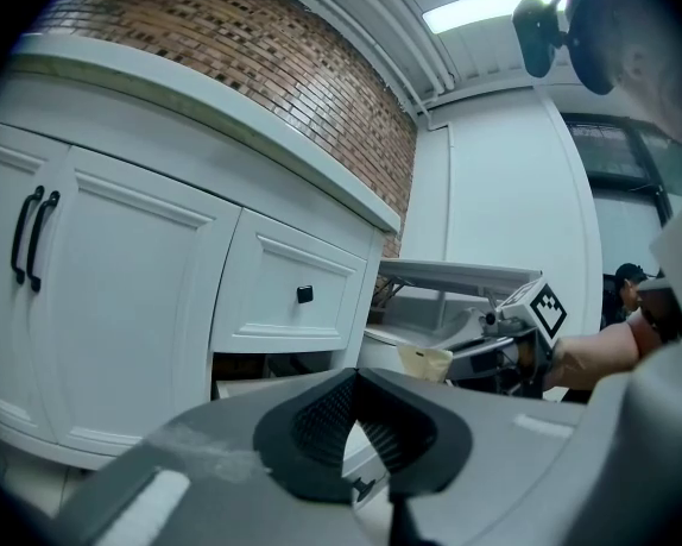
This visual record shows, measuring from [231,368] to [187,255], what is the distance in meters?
0.61

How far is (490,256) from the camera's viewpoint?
892 mm

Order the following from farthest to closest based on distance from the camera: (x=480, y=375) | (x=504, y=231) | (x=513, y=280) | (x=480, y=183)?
(x=480, y=183) > (x=504, y=231) > (x=513, y=280) > (x=480, y=375)

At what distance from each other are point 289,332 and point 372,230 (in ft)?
0.99

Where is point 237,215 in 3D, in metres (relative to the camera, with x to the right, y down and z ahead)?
(-0.151, -0.083, 0.235)

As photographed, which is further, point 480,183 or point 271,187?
point 480,183

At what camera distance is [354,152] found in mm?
957

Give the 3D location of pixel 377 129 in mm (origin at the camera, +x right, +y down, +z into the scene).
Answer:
(250, -1029, 1067)

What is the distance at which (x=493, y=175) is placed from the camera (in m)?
0.93

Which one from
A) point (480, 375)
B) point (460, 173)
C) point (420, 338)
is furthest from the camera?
point (460, 173)

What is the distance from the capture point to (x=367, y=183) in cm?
104.4

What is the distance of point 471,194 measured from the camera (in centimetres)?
102.8

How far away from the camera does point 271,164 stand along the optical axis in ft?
0.85

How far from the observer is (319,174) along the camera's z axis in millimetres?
285

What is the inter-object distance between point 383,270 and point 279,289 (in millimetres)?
556

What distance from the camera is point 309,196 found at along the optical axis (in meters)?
0.31

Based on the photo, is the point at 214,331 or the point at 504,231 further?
the point at 504,231

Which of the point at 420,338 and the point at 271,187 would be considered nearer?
the point at 271,187

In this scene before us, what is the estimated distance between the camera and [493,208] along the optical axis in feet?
2.99

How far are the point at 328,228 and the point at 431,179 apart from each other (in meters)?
1.36

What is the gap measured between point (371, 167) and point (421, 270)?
2.625 ft

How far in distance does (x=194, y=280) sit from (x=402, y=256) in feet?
4.25

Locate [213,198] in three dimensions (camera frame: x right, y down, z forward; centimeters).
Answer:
(-17.7, -10.4, 21.0)
